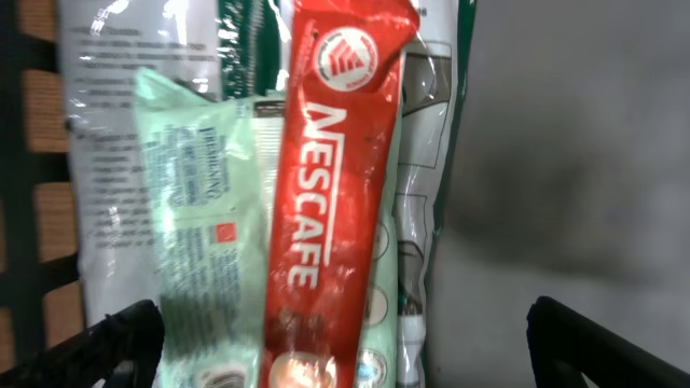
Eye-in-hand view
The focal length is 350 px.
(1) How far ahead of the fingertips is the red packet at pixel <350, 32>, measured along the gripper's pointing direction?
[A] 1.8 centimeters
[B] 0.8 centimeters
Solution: A
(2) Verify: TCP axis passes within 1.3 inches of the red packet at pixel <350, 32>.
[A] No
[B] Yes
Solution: A
